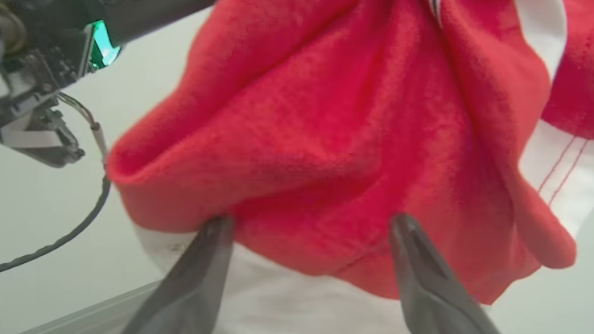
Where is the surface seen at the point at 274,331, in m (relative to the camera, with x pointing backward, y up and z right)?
(-0.121, -0.052, -0.007)

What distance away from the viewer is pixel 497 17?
110 mm

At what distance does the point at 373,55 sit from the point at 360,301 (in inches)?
2.91

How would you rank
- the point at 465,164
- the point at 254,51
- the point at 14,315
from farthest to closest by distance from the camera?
the point at 14,315 > the point at 465,164 > the point at 254,51

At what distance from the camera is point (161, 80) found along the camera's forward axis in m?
0.835

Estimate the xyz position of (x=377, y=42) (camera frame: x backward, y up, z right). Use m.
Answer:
(-0.107, 0.033, 0.022)

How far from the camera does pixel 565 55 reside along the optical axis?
0.404 ft

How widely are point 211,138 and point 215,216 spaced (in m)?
0.024

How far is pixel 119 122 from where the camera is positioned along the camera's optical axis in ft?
2.567

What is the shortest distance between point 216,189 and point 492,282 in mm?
111

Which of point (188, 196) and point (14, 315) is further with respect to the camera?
point (14, 315)

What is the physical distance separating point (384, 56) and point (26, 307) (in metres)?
0.857

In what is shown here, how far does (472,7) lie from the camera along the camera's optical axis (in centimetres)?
11.1

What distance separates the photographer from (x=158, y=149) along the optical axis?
0.308 ft

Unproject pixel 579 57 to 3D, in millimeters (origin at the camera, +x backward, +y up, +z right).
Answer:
(-121, 35, 90)

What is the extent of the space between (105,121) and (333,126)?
0.763m

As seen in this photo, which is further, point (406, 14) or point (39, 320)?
point (39, 320)

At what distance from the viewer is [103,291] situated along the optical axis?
832 millimetres

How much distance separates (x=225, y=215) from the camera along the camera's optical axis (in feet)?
0.348

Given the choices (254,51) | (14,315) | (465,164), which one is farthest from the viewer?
(14,315)

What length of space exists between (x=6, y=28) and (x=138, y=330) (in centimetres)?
8.9

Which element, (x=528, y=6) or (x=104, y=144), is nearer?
(x=528, y=6)

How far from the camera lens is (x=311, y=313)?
0.393 ft
